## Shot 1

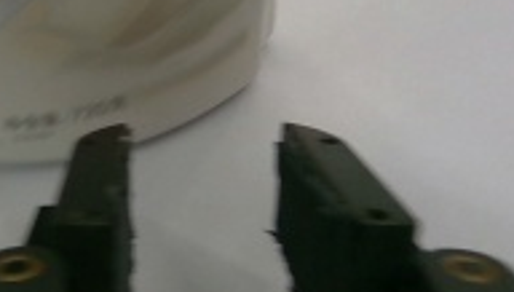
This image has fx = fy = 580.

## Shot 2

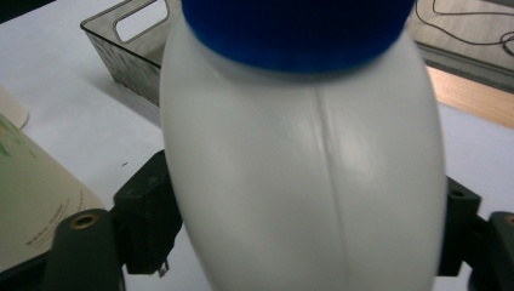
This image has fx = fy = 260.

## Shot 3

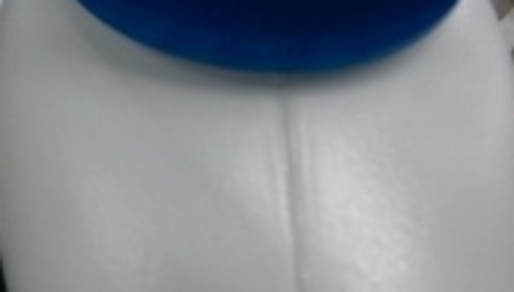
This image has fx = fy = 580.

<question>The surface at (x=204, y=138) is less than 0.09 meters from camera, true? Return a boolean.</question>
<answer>True</answer>
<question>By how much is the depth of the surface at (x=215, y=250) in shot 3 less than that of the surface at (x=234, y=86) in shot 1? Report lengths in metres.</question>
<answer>0.093 meters</answer>
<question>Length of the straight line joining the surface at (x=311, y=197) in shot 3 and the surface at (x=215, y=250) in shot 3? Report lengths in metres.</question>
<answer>0.012 meters</answer>
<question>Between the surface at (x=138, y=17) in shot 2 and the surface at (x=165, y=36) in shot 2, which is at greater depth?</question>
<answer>The surface at (x=138, y=17) in shot 2</answer>
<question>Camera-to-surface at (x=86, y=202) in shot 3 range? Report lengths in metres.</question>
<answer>0.063 meters</answer>
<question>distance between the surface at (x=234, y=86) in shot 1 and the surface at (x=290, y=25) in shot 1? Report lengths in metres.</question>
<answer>0.037 meters</answer>
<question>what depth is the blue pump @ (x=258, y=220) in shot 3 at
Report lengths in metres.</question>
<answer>0.063 meters</answer>
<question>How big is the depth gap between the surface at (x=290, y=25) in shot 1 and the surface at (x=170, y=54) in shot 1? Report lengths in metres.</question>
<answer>0.049 meters</answer>
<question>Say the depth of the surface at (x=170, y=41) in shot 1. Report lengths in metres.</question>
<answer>0.127 meters</answer>
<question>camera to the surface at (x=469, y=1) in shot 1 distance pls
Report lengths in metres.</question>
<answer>0.190 meters</answer>
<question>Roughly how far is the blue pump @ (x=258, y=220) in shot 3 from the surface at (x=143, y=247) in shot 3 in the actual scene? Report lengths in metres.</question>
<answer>0.013 meters</answer>
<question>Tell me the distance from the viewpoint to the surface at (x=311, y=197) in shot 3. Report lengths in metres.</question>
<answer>0.064 meters</answer>
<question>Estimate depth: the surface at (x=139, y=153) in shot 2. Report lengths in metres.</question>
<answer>0.276 meters</answer>
